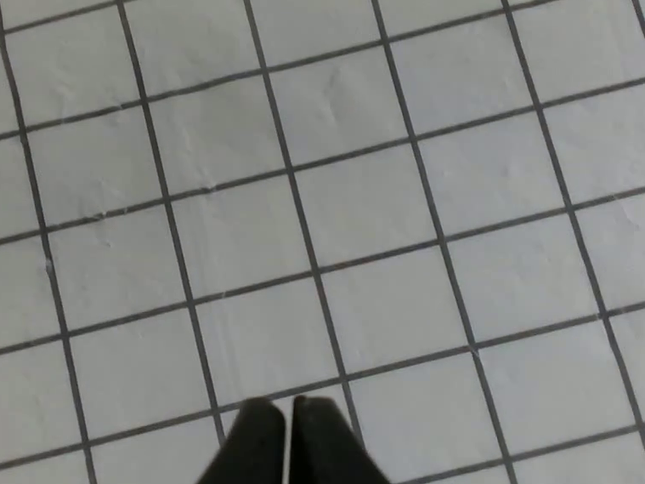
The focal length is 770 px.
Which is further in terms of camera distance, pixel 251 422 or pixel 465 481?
pixel 465 481

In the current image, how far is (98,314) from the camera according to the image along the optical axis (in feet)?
0.915

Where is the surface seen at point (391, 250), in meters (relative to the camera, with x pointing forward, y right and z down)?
(0.288, 0.026, 0.003)

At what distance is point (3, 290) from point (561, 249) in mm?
207

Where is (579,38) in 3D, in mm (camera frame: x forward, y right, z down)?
(306, 98, -78)

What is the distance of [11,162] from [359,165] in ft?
0.437

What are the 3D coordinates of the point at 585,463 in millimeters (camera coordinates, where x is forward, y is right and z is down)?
(277, 92, 78)

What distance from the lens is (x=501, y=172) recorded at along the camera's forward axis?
295 millimetres

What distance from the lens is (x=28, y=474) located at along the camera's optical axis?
267 mm

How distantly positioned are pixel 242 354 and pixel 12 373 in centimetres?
8.4

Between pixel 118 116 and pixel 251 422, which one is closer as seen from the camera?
pixel 251 422

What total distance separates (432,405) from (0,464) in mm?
156

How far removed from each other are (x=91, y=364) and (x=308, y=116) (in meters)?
0.124

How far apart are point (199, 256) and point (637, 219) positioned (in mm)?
163

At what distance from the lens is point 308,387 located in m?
0.278

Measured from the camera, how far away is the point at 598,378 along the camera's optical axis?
0.282 meters

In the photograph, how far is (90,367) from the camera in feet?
0.903

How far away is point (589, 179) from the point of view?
0.296 meters

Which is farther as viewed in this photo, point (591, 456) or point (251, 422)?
point (591, 456)

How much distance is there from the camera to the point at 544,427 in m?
0.278

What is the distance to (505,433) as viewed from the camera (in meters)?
0.277
